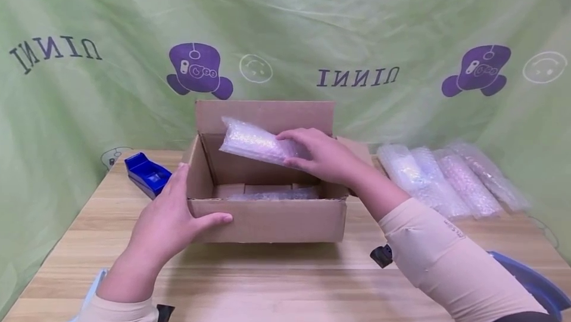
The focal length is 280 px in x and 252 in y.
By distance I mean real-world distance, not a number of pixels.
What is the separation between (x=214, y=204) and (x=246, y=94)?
29.2 centimetres

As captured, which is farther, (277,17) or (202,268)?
(202,268)

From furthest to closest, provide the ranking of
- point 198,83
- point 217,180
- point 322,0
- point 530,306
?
1. point 217,180
2. point 198,83
3. point 322,0
4. point 530,306

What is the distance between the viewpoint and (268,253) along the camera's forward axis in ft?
1.84

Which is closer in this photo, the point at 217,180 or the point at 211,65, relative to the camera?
the point at 211,65

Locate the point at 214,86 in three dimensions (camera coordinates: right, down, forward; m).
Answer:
(-0.153, -0.178, 0.587)

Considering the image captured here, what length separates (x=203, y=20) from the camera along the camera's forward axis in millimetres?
485

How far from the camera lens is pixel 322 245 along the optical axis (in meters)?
0.58

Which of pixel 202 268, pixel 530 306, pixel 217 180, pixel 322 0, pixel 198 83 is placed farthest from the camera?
pixel 217 180

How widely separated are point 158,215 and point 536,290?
1.937 feet

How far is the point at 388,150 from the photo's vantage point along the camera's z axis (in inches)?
28.75

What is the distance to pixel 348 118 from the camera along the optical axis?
667mm

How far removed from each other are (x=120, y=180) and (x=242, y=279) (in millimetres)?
408

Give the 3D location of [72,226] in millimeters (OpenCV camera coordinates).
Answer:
(-444, 149, 585)

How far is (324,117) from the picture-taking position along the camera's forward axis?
53.0 centimetres

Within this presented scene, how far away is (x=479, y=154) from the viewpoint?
2.342 ft

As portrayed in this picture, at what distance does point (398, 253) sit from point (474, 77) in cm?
50.6

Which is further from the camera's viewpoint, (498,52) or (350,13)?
(498,52)

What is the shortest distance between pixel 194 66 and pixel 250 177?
0.29 metres

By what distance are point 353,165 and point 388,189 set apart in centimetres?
6.0

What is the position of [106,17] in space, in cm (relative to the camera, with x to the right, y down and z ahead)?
(-32.5, -28.9, 49.3)

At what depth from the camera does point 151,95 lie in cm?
63.1

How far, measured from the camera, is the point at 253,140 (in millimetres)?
466
